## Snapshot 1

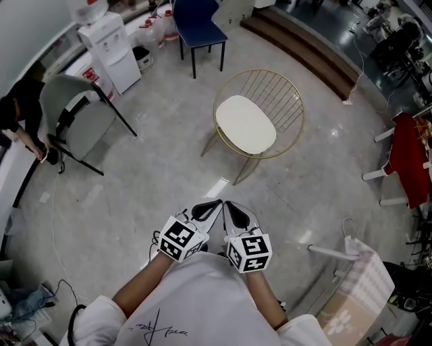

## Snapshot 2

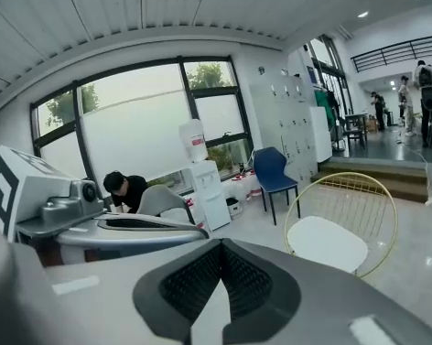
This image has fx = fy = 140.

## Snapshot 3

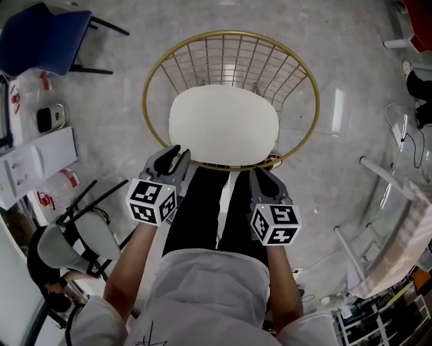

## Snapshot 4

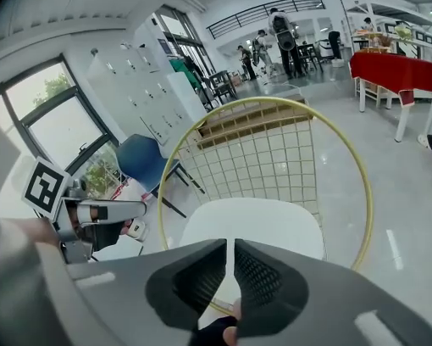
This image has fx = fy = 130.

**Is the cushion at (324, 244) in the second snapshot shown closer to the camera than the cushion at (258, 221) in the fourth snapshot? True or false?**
false

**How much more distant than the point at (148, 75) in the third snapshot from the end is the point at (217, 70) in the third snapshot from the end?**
30 cm

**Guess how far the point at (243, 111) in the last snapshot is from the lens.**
197 cm

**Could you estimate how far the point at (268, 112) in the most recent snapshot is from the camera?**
169 cm

